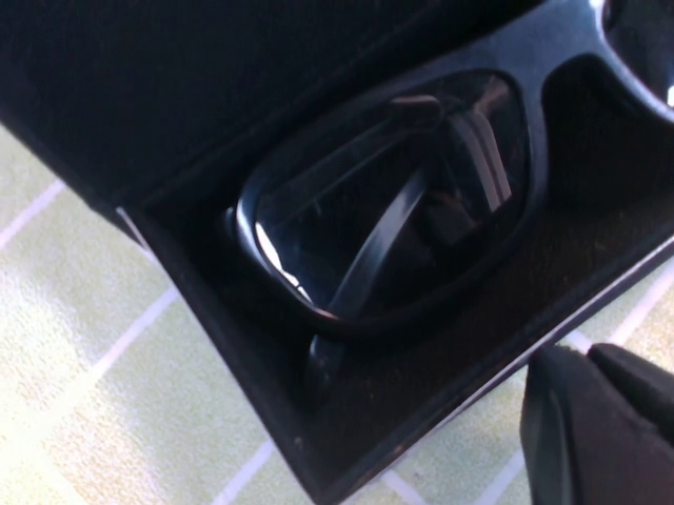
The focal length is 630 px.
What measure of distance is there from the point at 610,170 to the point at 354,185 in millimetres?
42

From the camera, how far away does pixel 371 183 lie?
0.344 feet

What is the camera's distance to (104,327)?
149 millimetres

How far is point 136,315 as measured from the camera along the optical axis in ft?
0.487

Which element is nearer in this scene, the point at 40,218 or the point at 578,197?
the point at 578,197

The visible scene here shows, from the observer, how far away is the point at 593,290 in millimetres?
101

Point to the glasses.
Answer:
(390, 201)

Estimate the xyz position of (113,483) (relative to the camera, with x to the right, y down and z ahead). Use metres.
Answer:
(-0.048, 0.048, 0.139)

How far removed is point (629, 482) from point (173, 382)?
102mm

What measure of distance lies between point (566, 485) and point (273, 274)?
0.054 metres

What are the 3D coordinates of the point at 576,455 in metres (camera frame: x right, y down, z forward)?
(0.028, 0.022, 0.074)

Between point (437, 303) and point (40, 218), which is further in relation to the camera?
point (40, 218)

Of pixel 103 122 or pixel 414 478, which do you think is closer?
pixel 103 122

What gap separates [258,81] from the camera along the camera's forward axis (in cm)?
10.7

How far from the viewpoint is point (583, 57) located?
10.7 centimetres

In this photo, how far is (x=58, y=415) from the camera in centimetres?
14.5

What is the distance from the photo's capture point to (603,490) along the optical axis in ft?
0.215

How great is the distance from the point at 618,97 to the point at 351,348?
0.200 ft
